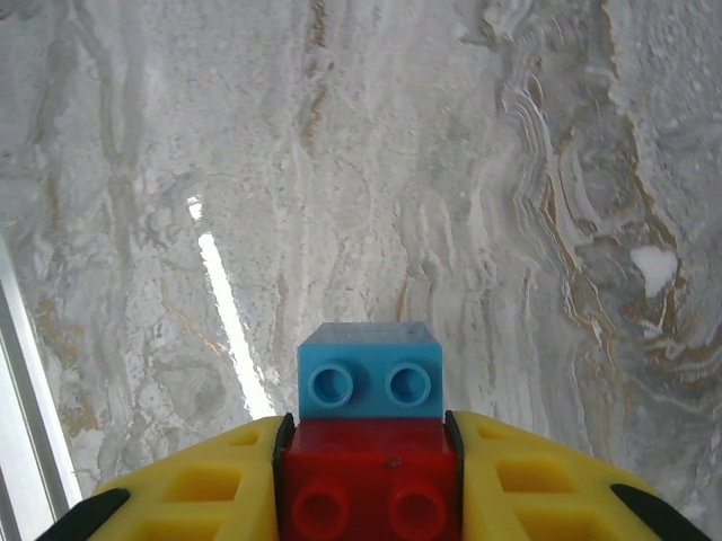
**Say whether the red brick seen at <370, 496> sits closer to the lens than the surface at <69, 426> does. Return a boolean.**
true

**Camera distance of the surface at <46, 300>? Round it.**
~22 centimeters

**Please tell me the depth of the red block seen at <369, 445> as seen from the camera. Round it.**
~8 centimeters

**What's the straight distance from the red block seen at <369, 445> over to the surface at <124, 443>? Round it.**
~19 centimeters

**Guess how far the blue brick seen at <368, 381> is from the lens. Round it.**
~9 centimeters

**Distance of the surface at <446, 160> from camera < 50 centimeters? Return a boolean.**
true

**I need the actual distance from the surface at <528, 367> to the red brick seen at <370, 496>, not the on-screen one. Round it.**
~14 centimeters

